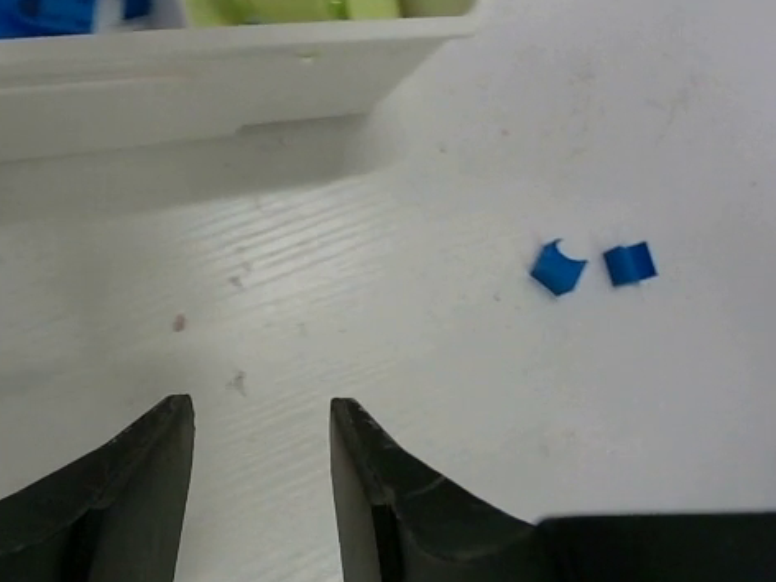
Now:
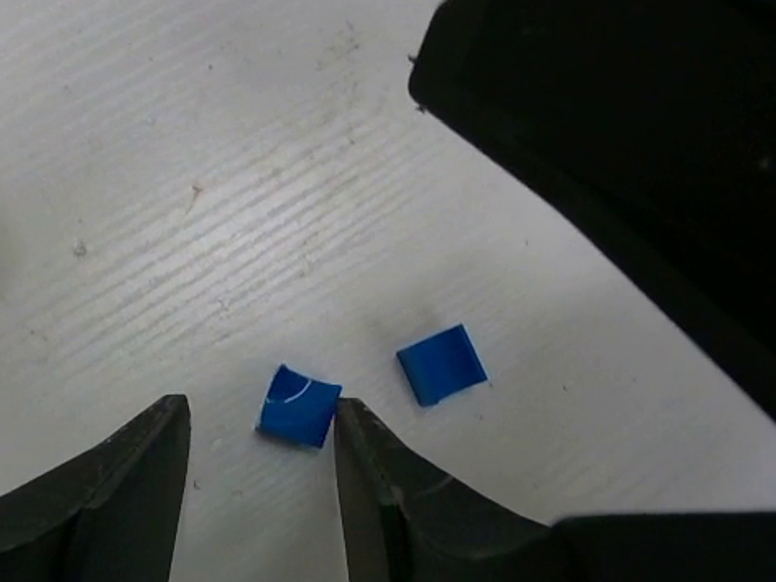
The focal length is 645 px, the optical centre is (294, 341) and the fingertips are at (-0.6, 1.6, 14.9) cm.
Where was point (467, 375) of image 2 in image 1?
[646, 271]
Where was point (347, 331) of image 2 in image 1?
[577, 233]
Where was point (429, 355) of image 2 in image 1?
[622, 256]
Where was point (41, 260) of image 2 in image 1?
[420, 149]
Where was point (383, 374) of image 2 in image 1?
[594, 262]
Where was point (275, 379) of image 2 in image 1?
[544, 249]
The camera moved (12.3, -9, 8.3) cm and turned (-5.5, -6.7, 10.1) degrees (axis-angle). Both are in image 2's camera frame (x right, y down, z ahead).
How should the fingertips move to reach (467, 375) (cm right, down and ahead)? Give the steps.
Same point in image 1: (646, 271)
Lens distortion: small
Corrected for the turn = (646, 271) rotated by (5.5, 6.7, -10.1) degrees = (734, 126)
Disparity in x = 734 − 467 = 267 px
Pixels from centre = 734 − 294 = 440 px
Depth = (focal length × move right − pixels from centre × move ahead) / disparity = (645 × 12.3 − 440 × 8.3) / 267 = (7933.5 − 3652) / 267 = 4281.5 / 267 = 16.0 cm
Right of the camera = (x − centre x) × depth / focal length = (467 − 294) × 16.0 / 645 = 4.3 cm
Down from the camera = (y − centre y) × depth / focal length = (375 − 341) × 16.0 / 645 = 0.8 cm
From the fingertips = (right, down, depth) − fingertips = (4.3, 0.8, 16.0) − (-0.6, 1.6, 14.9) = (4.9, -0.8, 1.1) cm
Is that point where the fingertips would close? maybe
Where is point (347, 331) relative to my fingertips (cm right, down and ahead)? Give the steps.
Same point in image 1: (577, 233)
Lens distortion: small
Corrected for the turn = (577, 233) rotated by (5.5, 6.7, -10.1) degrees = (649, 100)
Disparity in x = 649 − 347 = 302 px
Pixels from centre = 649 − 294 = 355 px
Depth = (focal length × move right − pixels from centre × move ahead) / disparity = (645 × 12.3 − 355 × 8.3) / 302 = (7933.5 − 2946.5) / 302 = 4987 / 302 = 16.5 cm
Right of the camera = (x − centre x) × depth / focal length = (347 − 294) × 16.5 / 645 = 1.4 cm
Down from the camera = (y − centre y) × depth / focal length = (331 − 341) × 16.5 / 645 = -0.3 cm
From the fingertips = (right, down, depth) − fingertips = (1.4, -0.3, 16.5) − (-0.6, 1.6, 14.9) = (2.0, -1.9, 1.6) cm
Is that point where the fingertips would close? no
